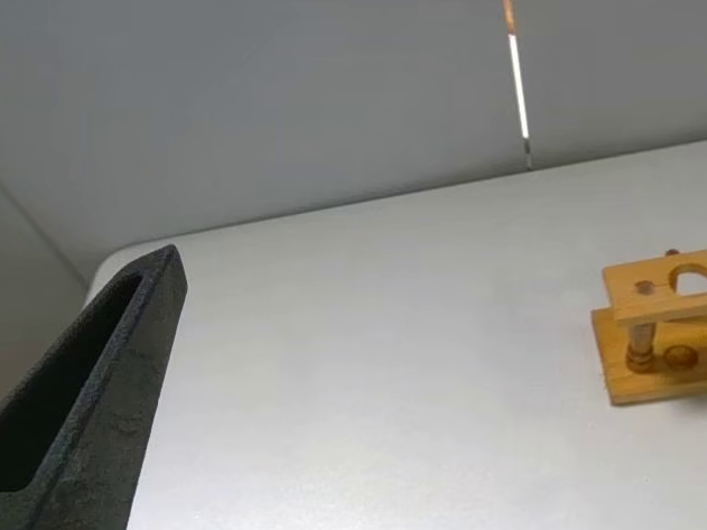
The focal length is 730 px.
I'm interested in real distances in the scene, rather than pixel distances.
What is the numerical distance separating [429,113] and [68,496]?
0.493 meters

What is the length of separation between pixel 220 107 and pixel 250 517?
290 mm

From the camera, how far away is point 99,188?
60.2 cm

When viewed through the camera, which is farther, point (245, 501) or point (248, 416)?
point (248, 416)

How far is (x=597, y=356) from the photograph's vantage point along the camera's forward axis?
17.37 inches

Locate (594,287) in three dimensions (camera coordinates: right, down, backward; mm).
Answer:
(163, 15, -478)

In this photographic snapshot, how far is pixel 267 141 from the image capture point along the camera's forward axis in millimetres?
567

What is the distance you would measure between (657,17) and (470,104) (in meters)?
0.141

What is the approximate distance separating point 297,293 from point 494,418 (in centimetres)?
19.1

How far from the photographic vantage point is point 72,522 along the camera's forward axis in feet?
0.268

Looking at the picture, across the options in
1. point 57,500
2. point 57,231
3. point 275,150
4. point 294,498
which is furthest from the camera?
point 57,231

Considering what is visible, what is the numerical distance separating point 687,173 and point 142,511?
0.448m

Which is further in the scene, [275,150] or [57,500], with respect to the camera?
[275,150]

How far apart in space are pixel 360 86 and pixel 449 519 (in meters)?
0.304

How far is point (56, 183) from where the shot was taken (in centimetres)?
59.7

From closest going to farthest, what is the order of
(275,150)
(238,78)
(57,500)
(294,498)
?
(57,500), (294,498), (238,78), (275,150)

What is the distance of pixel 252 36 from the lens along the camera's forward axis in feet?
1.638

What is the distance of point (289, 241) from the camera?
0.599 m

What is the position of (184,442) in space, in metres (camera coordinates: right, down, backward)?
(-0.113, 0.120, -0.495)

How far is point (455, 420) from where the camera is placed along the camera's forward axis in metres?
0.442

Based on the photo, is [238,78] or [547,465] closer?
[547,465]

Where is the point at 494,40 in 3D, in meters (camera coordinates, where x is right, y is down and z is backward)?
(0.098, -0.155, -0.498)

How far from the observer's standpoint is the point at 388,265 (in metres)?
0.548
